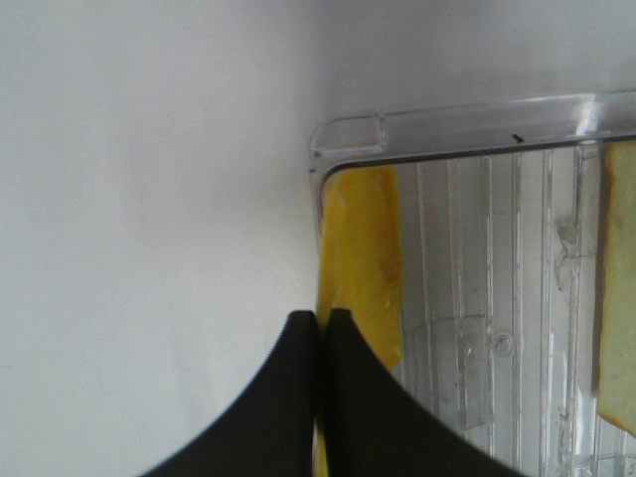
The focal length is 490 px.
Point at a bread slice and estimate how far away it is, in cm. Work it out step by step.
Location: (617, 385)
Endpoints: (617, 144), (617, 424)
Size in the image = 424 − 144 = 280 px
Actual size ≈ 10.7 cm
Depth = focal length × actual size ÷ size in the image = 490 × 10.7 ÷ 280 = 18.7 cm
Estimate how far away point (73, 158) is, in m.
0.18
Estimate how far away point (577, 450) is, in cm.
20.9
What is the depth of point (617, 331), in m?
0.18
